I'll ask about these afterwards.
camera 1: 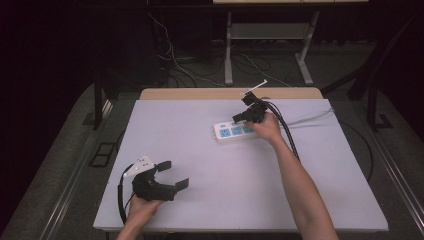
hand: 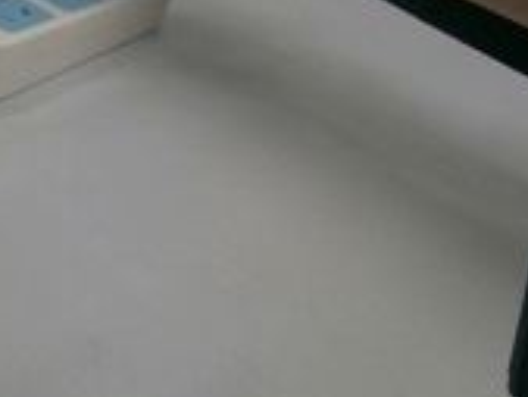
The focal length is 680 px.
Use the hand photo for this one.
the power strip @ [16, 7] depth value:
28.5 cm
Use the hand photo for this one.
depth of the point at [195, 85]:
35.9 cm
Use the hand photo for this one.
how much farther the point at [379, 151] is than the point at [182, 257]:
13.6 cm
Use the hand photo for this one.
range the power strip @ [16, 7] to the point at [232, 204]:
12.8 cm
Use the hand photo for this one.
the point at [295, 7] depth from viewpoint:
51.9 cm
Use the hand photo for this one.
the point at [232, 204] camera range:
28.9 cm
